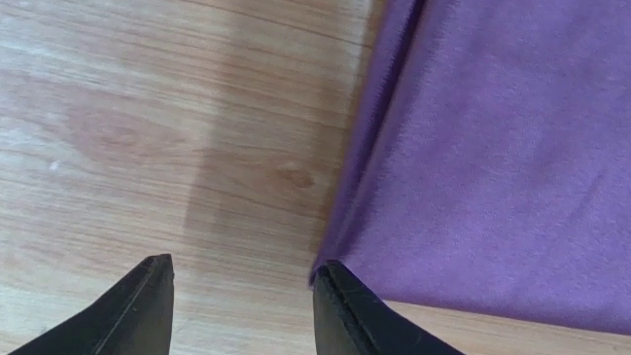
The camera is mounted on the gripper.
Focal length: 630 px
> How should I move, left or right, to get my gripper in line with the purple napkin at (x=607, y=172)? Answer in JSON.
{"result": "right"}
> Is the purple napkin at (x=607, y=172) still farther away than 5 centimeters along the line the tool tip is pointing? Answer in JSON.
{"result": false}
